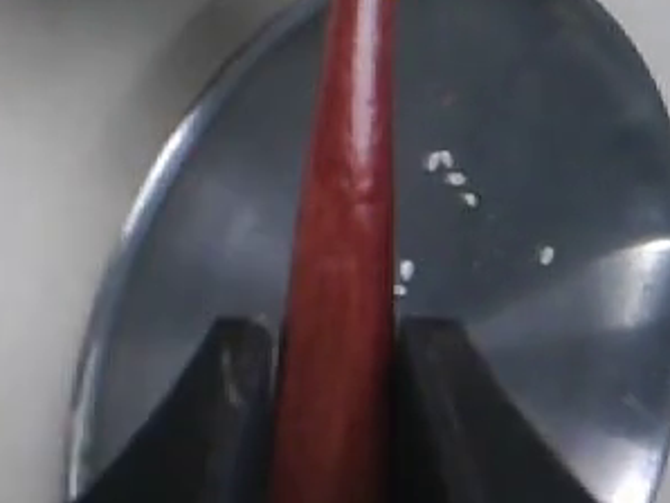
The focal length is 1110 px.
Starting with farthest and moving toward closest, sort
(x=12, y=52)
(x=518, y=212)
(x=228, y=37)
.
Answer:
(x=518, y=212) → (x=228, y=37) → (x=12, y=52)

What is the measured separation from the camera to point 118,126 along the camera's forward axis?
21.5cm

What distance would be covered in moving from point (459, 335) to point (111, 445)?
116 mm

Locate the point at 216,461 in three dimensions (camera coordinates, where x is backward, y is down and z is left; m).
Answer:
(-0.089, 0.016, 0.009)

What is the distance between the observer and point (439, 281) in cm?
27.7

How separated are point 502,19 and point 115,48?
0.327 feet

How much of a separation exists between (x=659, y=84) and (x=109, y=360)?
195 mm

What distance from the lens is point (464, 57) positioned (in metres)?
0.26

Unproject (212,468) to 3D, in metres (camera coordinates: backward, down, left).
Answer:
(-0.088, 0.016, 0.009)

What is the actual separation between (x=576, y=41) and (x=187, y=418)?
0.21m

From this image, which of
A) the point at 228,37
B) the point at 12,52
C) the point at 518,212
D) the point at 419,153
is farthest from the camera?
the point at 518,212

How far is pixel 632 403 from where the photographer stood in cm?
32.1

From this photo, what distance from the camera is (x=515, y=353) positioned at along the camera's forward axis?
11.75 inches

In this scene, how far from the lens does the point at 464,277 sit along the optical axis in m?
0.28

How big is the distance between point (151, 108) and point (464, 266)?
0.324 ft

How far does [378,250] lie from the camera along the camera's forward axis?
0.11 metres

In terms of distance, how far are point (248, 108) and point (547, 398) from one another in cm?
13.3

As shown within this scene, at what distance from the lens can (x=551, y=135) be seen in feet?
0.94

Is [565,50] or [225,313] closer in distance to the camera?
[225,313]

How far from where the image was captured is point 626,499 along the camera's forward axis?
1.058 feet

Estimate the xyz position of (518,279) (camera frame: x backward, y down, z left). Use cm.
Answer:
(-29.5, 0.7, -4.8)

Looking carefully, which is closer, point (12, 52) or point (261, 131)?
point (12, 52)

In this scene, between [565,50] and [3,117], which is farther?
[565,50]
